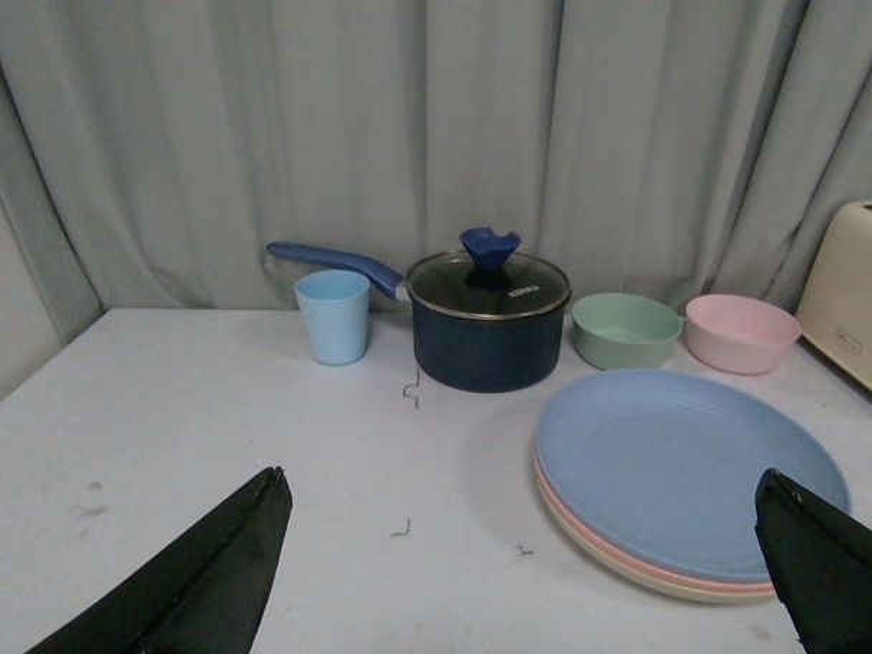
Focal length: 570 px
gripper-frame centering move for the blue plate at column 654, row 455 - 156 millimeters to the right, then 244 millimeters down.
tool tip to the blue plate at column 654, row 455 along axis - 294 millimeters.
